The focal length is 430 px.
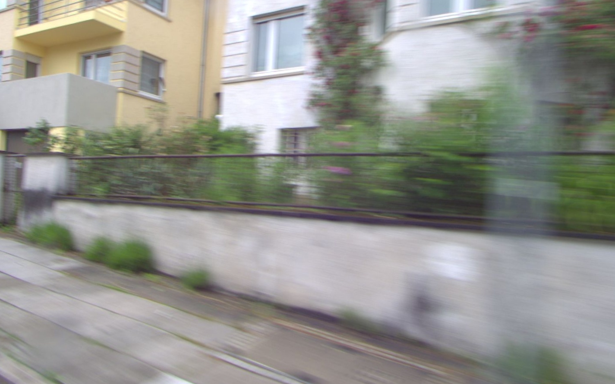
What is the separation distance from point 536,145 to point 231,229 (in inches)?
152

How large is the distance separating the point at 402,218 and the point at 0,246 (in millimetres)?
6020

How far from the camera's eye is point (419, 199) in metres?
4.33

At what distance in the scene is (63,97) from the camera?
42.7 feet

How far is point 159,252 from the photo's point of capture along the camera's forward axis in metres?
5.70

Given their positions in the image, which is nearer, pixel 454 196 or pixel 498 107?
pixel 498 107

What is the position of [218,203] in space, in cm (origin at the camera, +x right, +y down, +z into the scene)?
(-115, 14, 545)

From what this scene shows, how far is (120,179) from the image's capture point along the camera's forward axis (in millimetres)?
6534

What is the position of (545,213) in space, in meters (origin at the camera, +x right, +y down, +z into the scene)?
(2.13, 0.19, 3.84)

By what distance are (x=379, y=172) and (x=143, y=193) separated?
357 cm

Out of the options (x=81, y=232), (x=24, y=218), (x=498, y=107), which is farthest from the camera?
(x=24, y=218)

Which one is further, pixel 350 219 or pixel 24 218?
pixel 24 218

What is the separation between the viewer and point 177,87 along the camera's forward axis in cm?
1651

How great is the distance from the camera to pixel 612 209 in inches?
136

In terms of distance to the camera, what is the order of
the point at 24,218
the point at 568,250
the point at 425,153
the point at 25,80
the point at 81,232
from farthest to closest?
the point at 25,80
the point at 24,218
the point at 81,232
the point at 425,153
the point at 568,250

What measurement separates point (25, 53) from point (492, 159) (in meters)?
17.9

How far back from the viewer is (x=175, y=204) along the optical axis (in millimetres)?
5525

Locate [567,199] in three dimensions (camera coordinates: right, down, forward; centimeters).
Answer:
(219, 6, 360)

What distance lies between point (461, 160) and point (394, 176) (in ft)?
2.24

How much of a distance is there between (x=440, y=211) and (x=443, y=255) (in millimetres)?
567

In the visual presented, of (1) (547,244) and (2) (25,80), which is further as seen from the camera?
(2) (25,80)

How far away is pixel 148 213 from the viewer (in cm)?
583

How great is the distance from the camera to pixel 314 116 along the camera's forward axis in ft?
33.8
